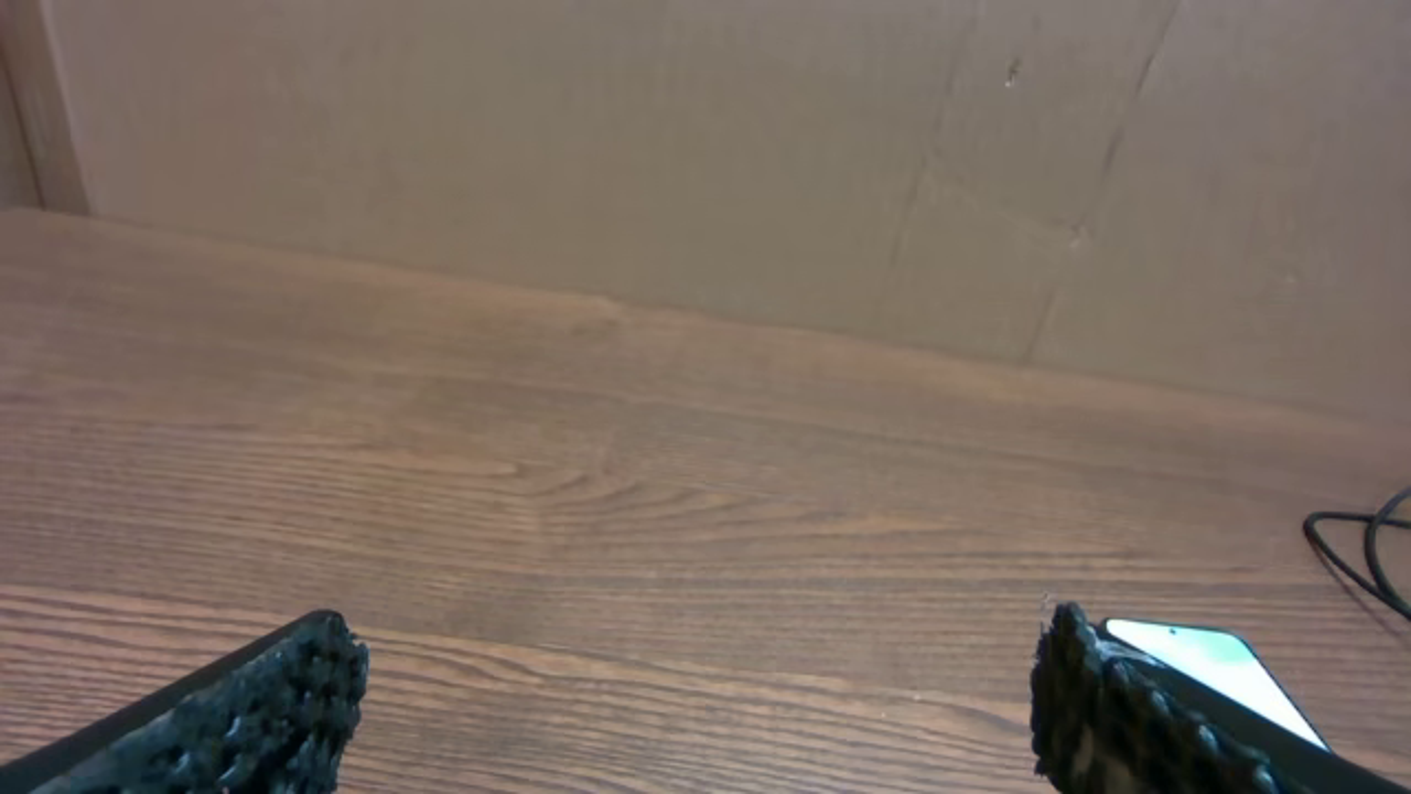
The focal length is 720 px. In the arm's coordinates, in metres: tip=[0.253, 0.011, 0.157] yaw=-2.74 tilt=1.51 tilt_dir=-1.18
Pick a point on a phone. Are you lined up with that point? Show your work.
Phone: at (1207, 653)
Going straight down, the gripper lands: below the picture
Gap right in the picture ≈ 0.276 m
Gap up in the picture ≈ 0.174 m
Picture right, in the arm's axes = (cos(yaw), sin(yaw)) = (cos(-2.74), sin(-2.74)) = (-0.920, -0.391)
Picture up, in the arm's axes = (-sin(yaw), cos(yaw)) = (0.391, -0.920)
Move = gap right · picture right + gap up · picture up = 0.276 · (-0.920, -0.391) + 0.174 · (0.391, -0.920) = (-0.186, -0.268) m
Goal = tip + move = (0.253, 0.011) + (-0.186, -0.268) = (0.067, -0.257) m
Distance to move = √((-0.186)² + (-0.268)²) = 0.326 m
Lined up (within 0.02 m)? 0.326 ≥ 0.02, so no
